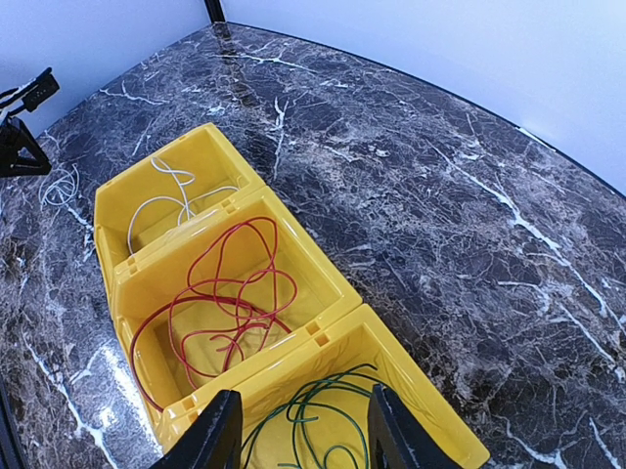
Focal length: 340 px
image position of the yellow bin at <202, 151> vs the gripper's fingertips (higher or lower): higher
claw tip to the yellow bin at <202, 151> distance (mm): 292
